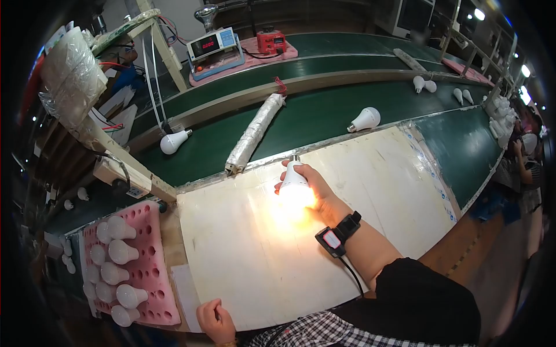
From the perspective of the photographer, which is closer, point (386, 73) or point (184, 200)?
point (184, 200)

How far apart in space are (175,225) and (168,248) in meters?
0.070

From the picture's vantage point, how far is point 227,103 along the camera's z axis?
1.738 ft

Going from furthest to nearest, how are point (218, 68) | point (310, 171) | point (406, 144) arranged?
point (218, 68) > point (406, 144) > point (310, 171)

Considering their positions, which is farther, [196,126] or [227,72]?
[227,72]

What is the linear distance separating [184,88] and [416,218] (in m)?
1.052

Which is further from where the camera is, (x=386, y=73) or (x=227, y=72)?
(x=227, y=72)

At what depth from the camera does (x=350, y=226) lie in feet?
1.087

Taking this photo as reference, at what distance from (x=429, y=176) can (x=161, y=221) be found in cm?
83.5

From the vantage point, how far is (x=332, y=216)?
1.183ft

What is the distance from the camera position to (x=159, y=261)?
338 millimetres

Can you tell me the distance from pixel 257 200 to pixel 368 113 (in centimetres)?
41.3

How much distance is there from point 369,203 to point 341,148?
0.564 feet

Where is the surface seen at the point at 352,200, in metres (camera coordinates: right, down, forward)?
(0.172, 0.066, 0.419)

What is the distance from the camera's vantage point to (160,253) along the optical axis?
35.4 cm

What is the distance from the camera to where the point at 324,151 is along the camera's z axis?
1.584ft

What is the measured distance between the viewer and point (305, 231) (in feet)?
1.297

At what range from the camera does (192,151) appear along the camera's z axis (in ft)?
1.774

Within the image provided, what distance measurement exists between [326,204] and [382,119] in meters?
0.402

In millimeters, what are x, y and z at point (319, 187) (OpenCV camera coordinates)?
(72, 27, 361)

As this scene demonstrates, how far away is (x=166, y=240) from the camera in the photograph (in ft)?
1.269

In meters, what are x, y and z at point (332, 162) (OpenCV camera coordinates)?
(0.131, -0.032, 0.467)

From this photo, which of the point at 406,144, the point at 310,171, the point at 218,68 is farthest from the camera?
the point at 218,68
